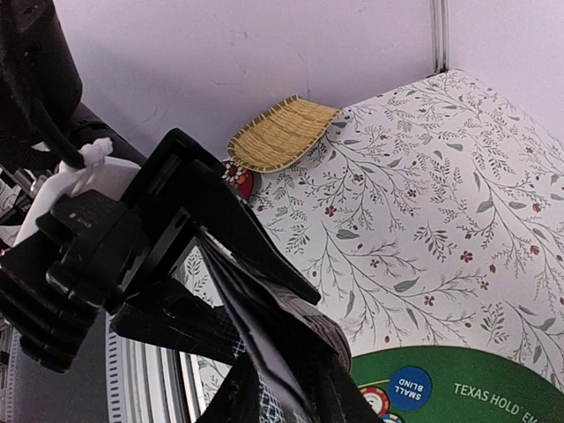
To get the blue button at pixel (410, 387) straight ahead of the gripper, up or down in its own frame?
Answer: Down
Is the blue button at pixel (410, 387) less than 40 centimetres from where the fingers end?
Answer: Yes
